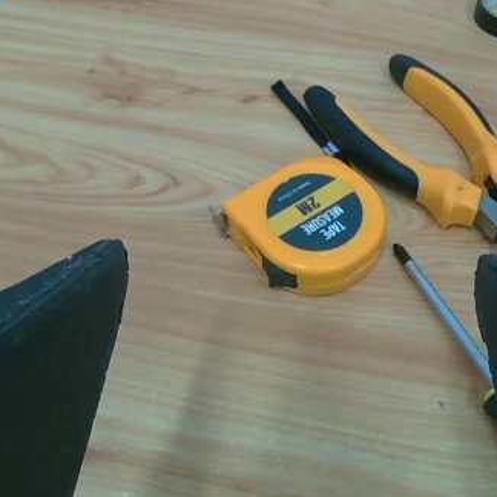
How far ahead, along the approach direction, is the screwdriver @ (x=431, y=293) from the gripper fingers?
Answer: Only counting the approach direction, the screwdriver @ (x=431, y=293) is forward of the fingertip plane by 4.5 centimeters.
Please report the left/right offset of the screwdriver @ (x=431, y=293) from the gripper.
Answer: Centering the tool tip on the screwdriver @ (x=431, y=293) calls for a sideways translation of 5.3 centimeters to the right.
